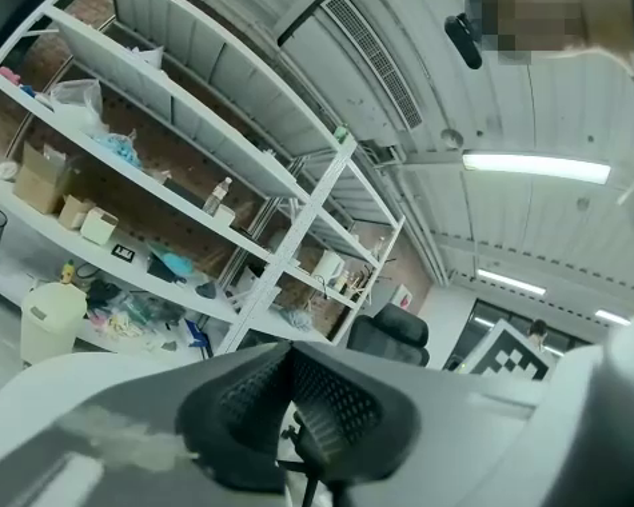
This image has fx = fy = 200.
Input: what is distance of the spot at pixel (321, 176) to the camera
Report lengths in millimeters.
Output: 1973 mm.
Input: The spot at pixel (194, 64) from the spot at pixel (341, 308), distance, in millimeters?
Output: 3327 mm.
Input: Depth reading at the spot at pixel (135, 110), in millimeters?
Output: 942 mm.
